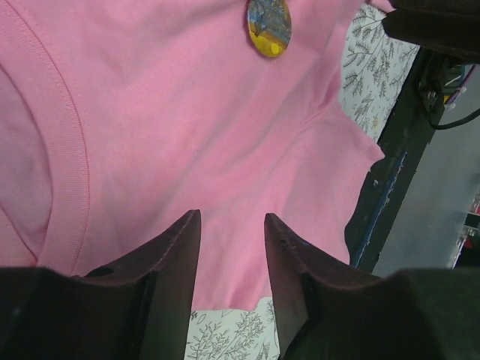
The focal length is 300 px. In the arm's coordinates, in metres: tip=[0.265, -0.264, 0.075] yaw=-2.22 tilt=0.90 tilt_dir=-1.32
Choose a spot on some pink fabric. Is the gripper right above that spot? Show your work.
Pink fabric: at (144, 112)
Spot straight below the gripper: (182, 196)
Gap right in the image ≈ -0.023 m
Gap up in the image ≈ 0.052 m
Image right, in the arm's axes = (cos(yaw), sin(yaw)) = (cos(-2.22), sin(-2.22)) = (-0.605, -0.797)
Image up, in the arm's axes = (-sin(yaw), cos(yaw)) = (0.797, -0.605)
Move = gap right · image right + gap up · image up = -0.023 · (-0.605, -0.797) + 0.052 · (0.797, -0.605) = (0.055, -0.013) m
Goal = tip + move = (0.265, -0.264) + (0.055, -0.013) = (0.320, -0.277) m
Length of the move = √(0.055² + (-0.013)²) = 0.057 m
Lined up (within 0.02 m)? 0.057 ≥ 0.02, so no
